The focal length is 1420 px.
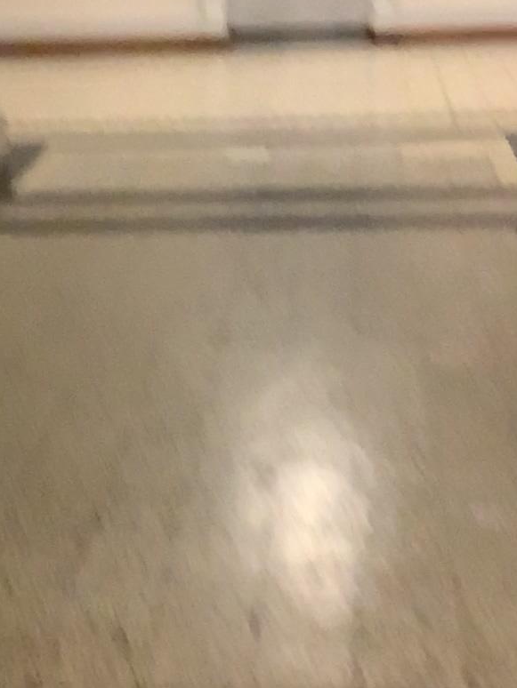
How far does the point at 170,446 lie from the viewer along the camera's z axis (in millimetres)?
3796

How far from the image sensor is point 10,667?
110 inches

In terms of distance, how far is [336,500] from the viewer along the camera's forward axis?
3462mm

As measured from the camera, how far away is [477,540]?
10.7 feet

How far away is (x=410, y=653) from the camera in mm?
2813

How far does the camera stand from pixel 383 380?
420 centimetres

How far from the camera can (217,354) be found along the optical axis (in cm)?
447
